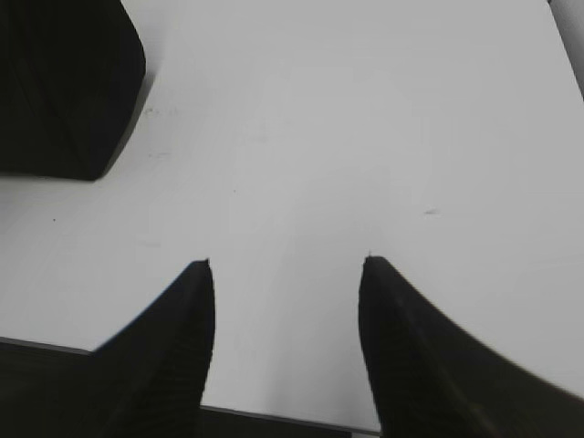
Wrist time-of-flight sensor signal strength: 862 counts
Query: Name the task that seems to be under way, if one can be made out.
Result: No clear task; gripper is empty
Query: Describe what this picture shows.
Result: A mostly bare white surface with a few faint marks is seen from above, with two dark gripper fingers at the bottom and part of a black object in the upper left corner.
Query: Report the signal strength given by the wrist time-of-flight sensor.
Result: The signal strength reads 862 counts.
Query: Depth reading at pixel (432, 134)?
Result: Around 43.4 cm.
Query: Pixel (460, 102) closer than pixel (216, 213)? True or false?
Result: False.
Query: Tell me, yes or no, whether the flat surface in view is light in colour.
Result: Yes, it's whitish.
